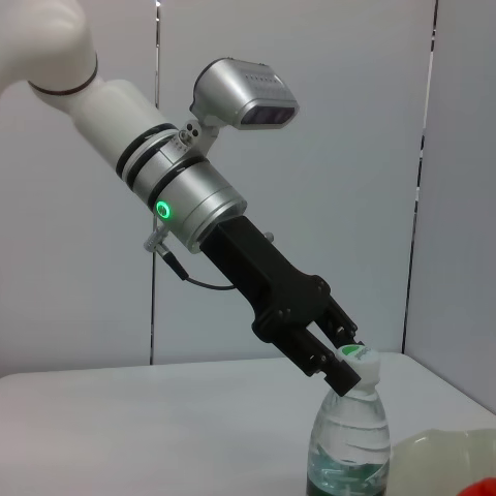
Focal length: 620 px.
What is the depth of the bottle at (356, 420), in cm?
46.5
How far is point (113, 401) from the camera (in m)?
0.773
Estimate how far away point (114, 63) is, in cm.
81.7
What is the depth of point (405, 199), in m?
0.981
